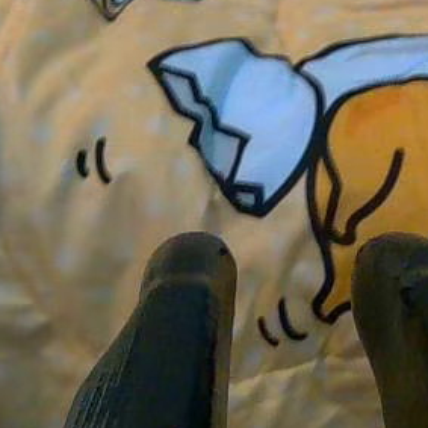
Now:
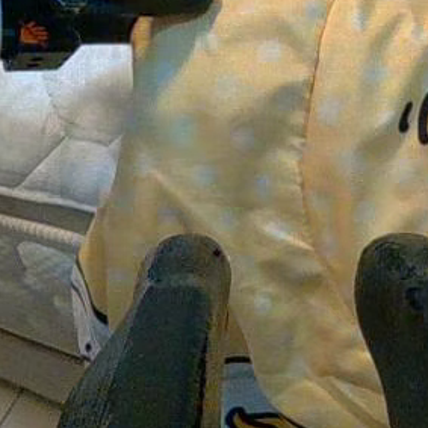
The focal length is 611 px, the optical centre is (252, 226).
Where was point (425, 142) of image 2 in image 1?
[107, 182]
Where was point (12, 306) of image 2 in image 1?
out of view
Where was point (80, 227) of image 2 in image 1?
out of view
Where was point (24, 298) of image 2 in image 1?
out of view
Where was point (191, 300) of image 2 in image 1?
on the gripper
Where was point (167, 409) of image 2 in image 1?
on the gripper
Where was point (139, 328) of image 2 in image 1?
on the gripper
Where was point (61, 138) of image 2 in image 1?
out of view
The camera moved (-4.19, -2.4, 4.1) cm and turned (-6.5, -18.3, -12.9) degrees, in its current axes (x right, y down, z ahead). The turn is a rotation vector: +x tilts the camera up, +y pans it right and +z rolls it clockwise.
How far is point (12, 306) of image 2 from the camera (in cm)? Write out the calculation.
Match in image 1: out of view, so can't triangulate
Estimated depth ~ 56.6 cm
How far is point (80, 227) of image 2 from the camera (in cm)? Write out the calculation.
Match in image 1: out of view, so can't triangulate
Estimated depth ~ 41.4 cm
